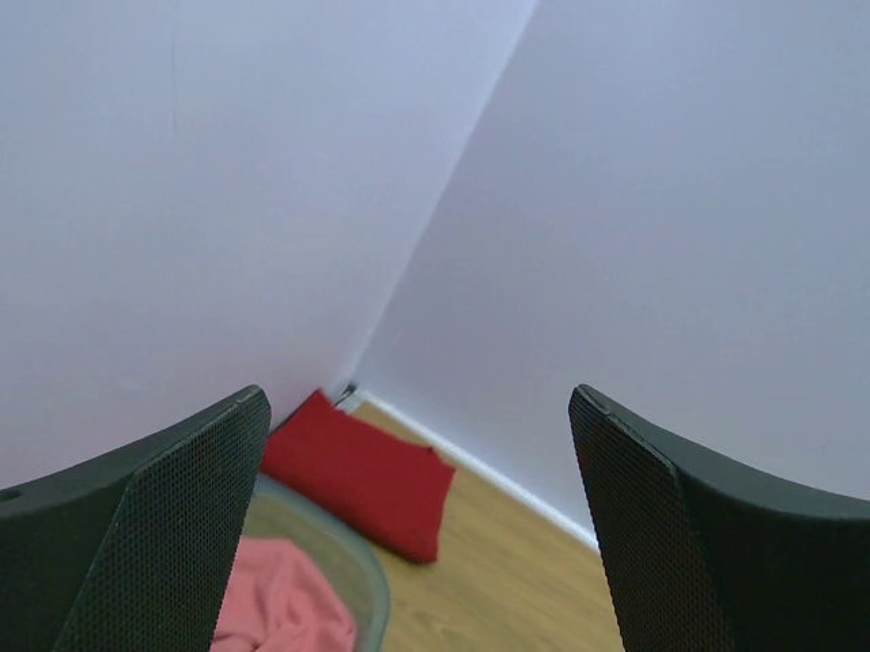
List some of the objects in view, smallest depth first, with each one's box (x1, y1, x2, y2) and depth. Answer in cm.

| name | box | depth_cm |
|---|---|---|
| pink cloth | [211, 537, 356, 652] | 44.6 |
| clear plastic bin | [243, 474, 390, 652] | 50.7 |
| red cloth | [261, 391, 454, 564] | 68.8 |

